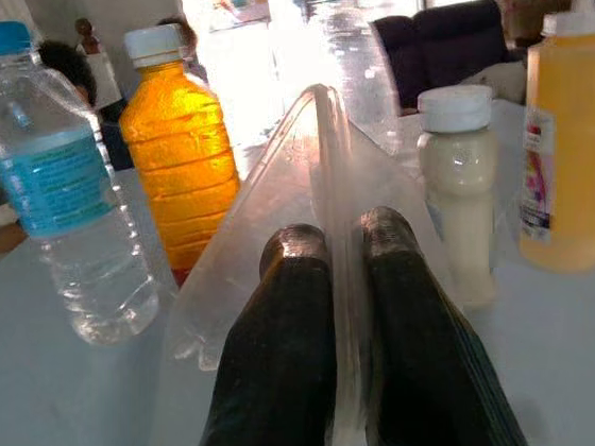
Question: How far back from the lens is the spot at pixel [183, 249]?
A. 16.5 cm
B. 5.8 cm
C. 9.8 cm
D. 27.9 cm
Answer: D

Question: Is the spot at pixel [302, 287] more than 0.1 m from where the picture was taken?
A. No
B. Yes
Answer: A

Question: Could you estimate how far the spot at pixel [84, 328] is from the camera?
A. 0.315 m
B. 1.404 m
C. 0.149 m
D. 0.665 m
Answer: A

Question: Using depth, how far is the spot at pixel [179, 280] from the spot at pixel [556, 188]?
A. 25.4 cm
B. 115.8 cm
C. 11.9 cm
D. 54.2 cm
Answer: A

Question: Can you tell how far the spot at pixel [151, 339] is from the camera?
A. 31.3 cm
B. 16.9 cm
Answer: A

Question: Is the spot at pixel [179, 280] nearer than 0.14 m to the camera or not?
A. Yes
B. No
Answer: B

